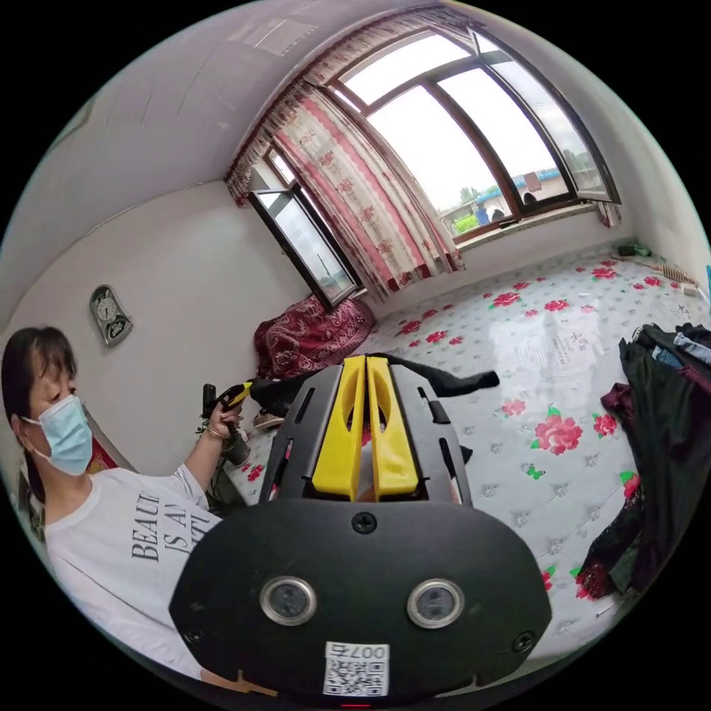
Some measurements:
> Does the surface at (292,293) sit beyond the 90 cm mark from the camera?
Yes.
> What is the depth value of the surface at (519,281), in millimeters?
1107 mm.
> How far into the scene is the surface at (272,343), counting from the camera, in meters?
1.581 m.
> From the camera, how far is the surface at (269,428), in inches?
56.5 in.
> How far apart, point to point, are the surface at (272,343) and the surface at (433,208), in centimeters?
157.4 cm.
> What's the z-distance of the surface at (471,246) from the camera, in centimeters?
122.3 cm.
